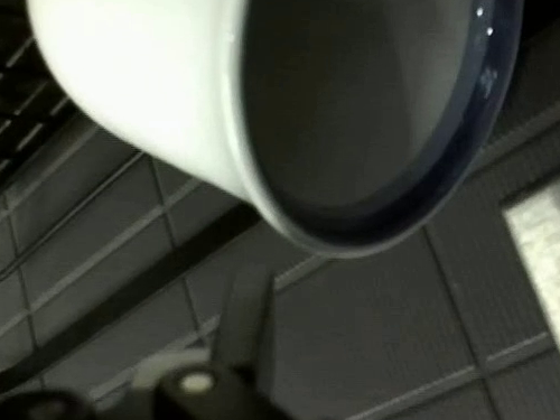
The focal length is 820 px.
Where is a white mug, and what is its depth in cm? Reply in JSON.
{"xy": [324, 33], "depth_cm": 19.2}
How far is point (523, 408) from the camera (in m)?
0.200
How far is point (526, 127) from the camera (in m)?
0.203
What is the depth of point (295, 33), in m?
0.186
